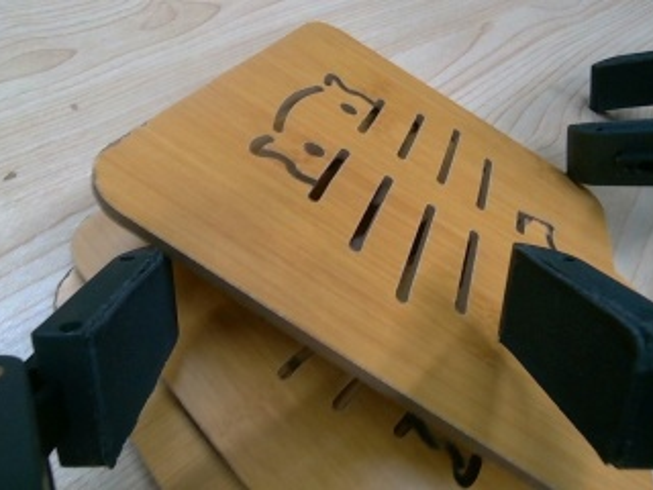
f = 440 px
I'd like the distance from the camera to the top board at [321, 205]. 0.099 meters
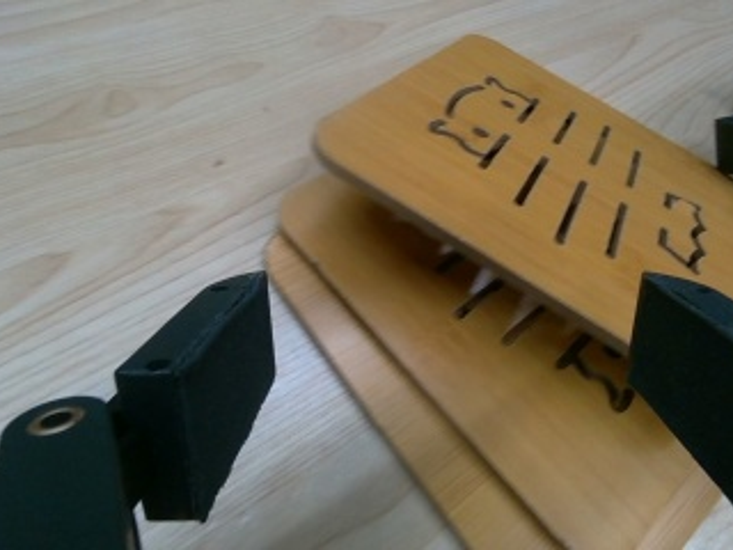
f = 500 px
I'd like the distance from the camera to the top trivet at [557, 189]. 0.153 meters
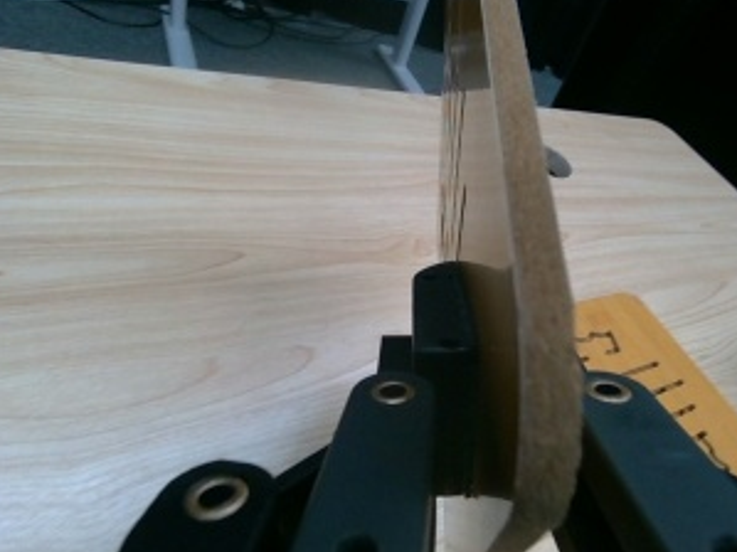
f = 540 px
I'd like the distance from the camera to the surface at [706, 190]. 0.505 meters
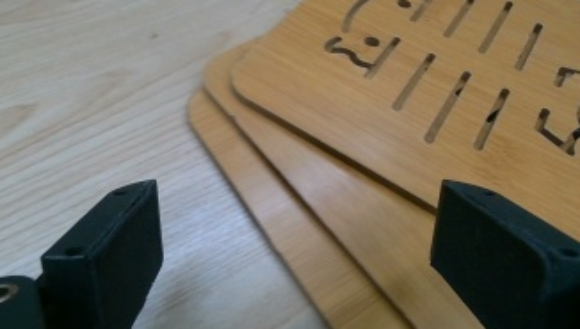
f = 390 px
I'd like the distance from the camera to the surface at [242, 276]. 0.115 meters
